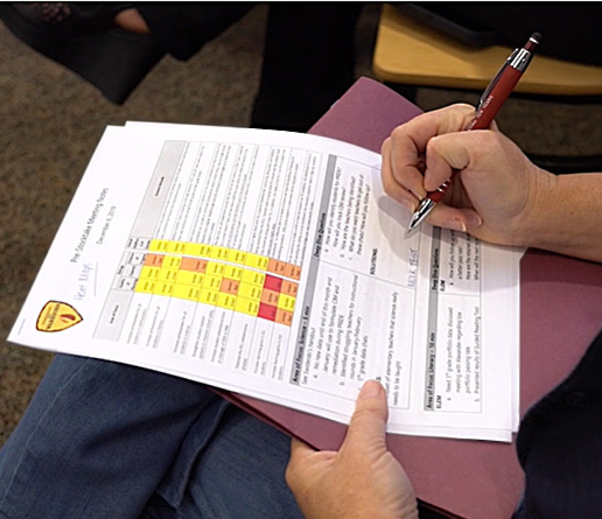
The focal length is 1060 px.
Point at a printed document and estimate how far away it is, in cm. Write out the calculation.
Pixel: (280, 282)
Endpoints: (63, 224), (514, 347)
Apparent span = √((514 - 63)² + (347 - 224)²) = 467 px
True span ≈ 26.2 cm
Distance = focal length × true span / apparent span = 1060 × 26.2 / 467 = 59.5 cm
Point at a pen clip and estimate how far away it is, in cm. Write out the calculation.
Pixel: (496, 79)
Endpoints: (476, 110), (516, 49)
Apparent span = √((516 - 476)² + (110 - 49)²) = 73 px
True span ≈ 4.2 cm
Distance = focal length × true span / apparent span = 1060 × 4.2 / 73 = 61.0 cm
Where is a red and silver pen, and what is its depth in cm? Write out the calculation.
Pixel: (485, 113)
Endpoints: (409, 231), (537, 32)
Apparent span = √((537 - 409)² + (231 - 32)²) = 237 px
True span ≈ 13.5 cm
Distance = focal length × true span / apparent span = 1060 × 13.5 / 237 = 60.4 cm
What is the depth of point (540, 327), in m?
0.599
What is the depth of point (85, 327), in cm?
56.4
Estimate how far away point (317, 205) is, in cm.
62.6
